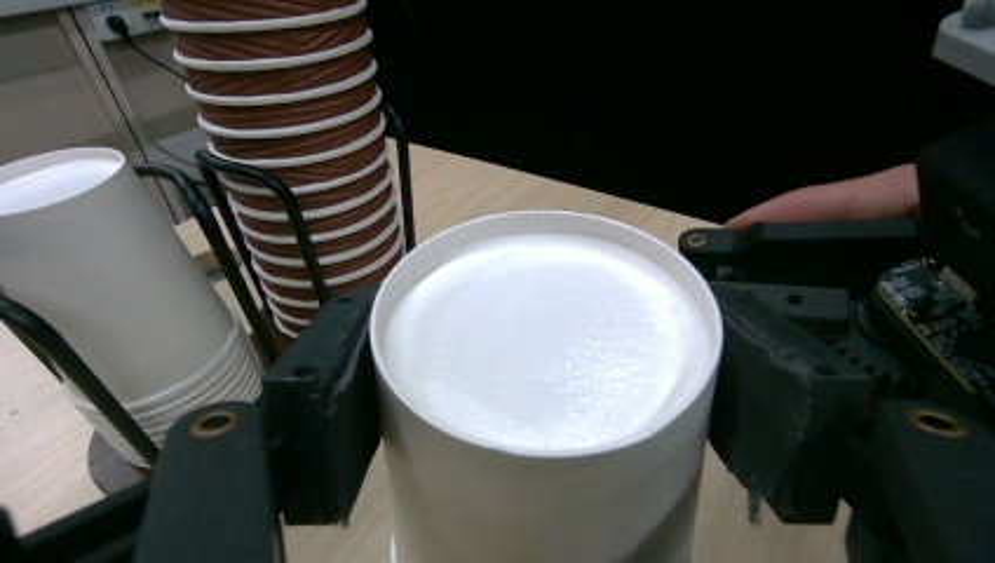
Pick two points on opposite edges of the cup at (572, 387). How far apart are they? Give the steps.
Real size ≈ 5.0 cm
Edges: (378, 387), (712, 387)
Size in the image = 712 - 378 = 334 px
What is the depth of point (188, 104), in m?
1.454
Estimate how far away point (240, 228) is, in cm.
27.1
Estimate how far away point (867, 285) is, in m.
0.125
